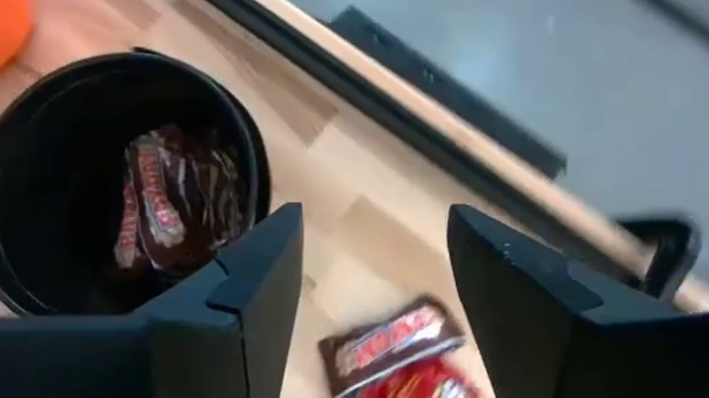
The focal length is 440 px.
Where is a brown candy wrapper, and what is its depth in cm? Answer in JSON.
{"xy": [365, 353], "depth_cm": 29.1}
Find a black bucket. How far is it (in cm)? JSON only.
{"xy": [48, 168], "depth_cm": 25.7}
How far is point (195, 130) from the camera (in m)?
0.298
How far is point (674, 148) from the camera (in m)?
1.225
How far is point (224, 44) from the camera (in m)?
0.363
